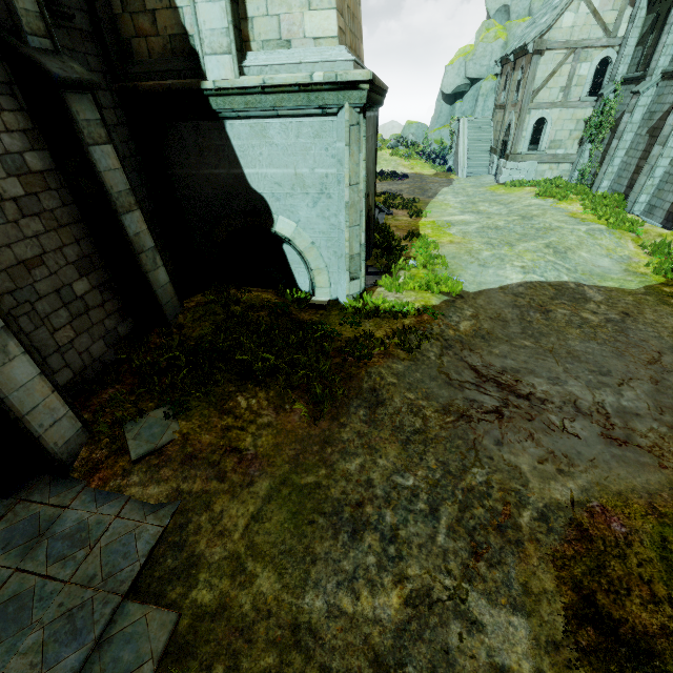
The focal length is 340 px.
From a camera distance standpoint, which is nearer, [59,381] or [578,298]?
[59,381]

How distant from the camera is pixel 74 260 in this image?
20.4ft

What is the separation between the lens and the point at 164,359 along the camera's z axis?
6.88 m

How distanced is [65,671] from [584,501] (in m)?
6.46

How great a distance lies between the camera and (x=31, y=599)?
3961 mm

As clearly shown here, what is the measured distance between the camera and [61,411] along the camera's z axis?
5.21m

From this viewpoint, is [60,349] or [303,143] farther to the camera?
[303,143]

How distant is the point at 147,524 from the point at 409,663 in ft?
12.0

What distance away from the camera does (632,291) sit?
32.5ft

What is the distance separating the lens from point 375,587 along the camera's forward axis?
13.3 ft

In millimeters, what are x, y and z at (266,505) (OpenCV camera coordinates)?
(-1017, 2455, 4895)

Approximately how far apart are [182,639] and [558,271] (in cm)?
1229

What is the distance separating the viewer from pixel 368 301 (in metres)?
8.74

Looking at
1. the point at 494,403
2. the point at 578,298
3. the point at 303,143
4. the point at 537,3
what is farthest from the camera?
the point at 537,3

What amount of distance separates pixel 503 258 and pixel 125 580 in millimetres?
12258

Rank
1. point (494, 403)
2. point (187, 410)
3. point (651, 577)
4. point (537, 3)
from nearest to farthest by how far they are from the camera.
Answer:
point (651, 577), point (187, 410), point (494, 403), point (537, 3)

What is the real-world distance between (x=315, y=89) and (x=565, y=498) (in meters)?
8.06

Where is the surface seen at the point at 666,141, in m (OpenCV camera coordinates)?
(13.91, -8.23, 14.20)

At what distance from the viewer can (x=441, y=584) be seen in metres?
3.97

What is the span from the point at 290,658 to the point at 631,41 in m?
28.9

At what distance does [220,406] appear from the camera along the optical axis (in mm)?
6090

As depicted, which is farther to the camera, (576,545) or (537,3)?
(537,3)

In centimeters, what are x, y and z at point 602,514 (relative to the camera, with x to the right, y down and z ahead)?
(361, 242, 457)
